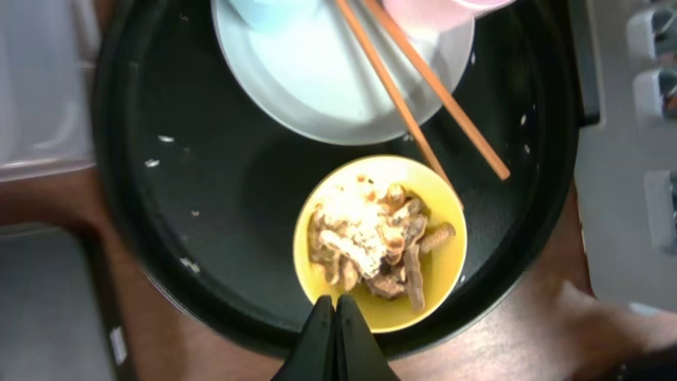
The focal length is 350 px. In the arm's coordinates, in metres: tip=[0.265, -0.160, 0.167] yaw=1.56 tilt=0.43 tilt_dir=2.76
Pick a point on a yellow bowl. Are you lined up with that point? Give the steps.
Yellow bowl: at (391, 316)
Spot straight below the gripper: (304, 230)
Error right in the image ≈ 0.063 m
Error up in the image ≈ -0.064 m
Image right, in the arm's axes = (cos(yaw), sin(yaw)) = (cos(1.56), sin(1.56)) = (0.011, 1.000)
Image up, in the arm's axes = (-sin(yaw), cos(yaw)) = (-1.000, 0.011)
Move = error right · image right + error up · image up = 0.063 · (0.011, 1.000) + (-0.064) · (-1.000, 0.011) = (0.065, 0.062) m
Goal = tip + move = (0.265, -0.160) + (0.065, 0.062) = (0.330, -0.098) m
Distance to move = √(0.065² + 0.062²) = 0.090 m
Lined up (within 0.02 m)? 0.090 ≥ 0.02, so no
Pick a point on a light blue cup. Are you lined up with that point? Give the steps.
Light blue cup: at (269, 15)
Spot straight below the gripper: (304, 230)
Error right in the image ≈ -0.022 m
Error up in the image ≈ 0.134 m
Image right, in the arm's axes = (cos(yaw), sin(yaw)) = (cos(1.56), sin(1.56)) = (0.011, 1.000)
Image up, in the arm's axes = (-sin(yaw), cos(yaw)) = (-1.000, 0.011)
Move = error right · image right + error up · image up = -0.022 · (0.011, 1.000) + 0.134 · (-1.000, 0.011) = (-0.134, -0.021) m
Goal = tip + move = (0.265, -0.160) + (-0.134, -0.021) = (0.131, -0.181) m
Distance to move = √((-0.134)² + (-0.021)²) = 0.136 m
Lined up (within 0.02 m)? 0.136 ≥ 0.02, so no
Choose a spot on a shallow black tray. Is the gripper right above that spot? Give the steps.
Shallow black tray: at (205, 207)
Spot straight below the gripper: (304, 230)
Error right in the image ≈ -0.071 m
Error up in the image ≈ 0.011 m
Image right, in the arm's axes = (cos(yaw), sin(yaw)) = (cos(1.56), sin(1.56)) = (0.011, 1.000)
Image up, in the arm's axes = (-sin(yaw), cos(yaw)) = (-1.000, 0.011)
Move = error right · image right + error up · image up = -0.071 · (0.011, 1.000) + 0.011 · (-1.000, 0.011) = (-0.012, -0.071) m
Goal = tip + move = (0.265, -0.160) + (-0.012, -0.071) = (0.253, -0.231) m
Distance to move = √((-0.012)² + (-0.071)²) = 0.072 m
Lined up (within 0.02 m)? 0.072 ≥ 0.02, so no
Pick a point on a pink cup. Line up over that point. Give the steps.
Pink cup: at (424, 16)
Spot straight below the gripper: (304, 230)
Error right in the image ≈ 0.076 m
Error up in the image ≈ 0.139 m
Image right, in the arm's axes = (cos(yaw), sin(yaw)) = (cos(1.56), sin(1.56)) = (0.011, 1.000)
Image up, in the arm's axes = (-sin(yaw), cos(yaw)) = (-1.000, 0.011)
Move = error right · image right + error up · image up = 0.076 · (0.011, 1.000) + 0.139 · (-1.000, 0.011) = (-0.138, 0.078) m
Goal = tip + move = (0.265, -0.160) + (-0.138, 0.078) = (0.127, -0.082) m
Distance to move = √((-0.138)² + 0.078²) = 0.159 m
Lined up before moving (within 0.02 m)? 0.159 ≥ 0.02, so no
